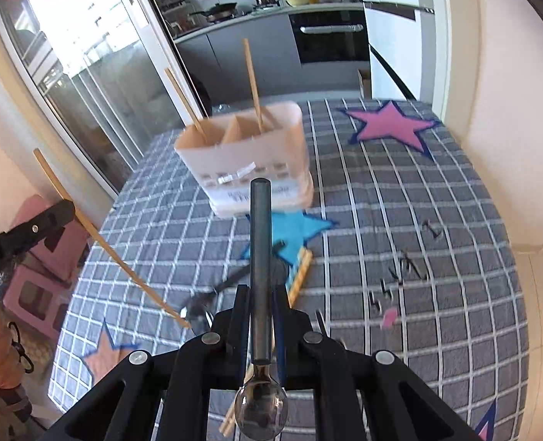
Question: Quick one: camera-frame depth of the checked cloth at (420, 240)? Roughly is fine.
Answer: Approx. 26 cm.

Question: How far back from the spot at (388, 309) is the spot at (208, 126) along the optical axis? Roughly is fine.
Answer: Approx. 8 cm.

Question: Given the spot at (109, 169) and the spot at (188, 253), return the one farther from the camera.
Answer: The spot at (109, 169).

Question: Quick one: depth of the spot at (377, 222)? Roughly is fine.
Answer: Approx. 29 cm.

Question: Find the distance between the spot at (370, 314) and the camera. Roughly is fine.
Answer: Approx. 22 cm.

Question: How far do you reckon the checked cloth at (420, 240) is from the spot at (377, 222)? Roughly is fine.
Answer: Approx. 6 cm.

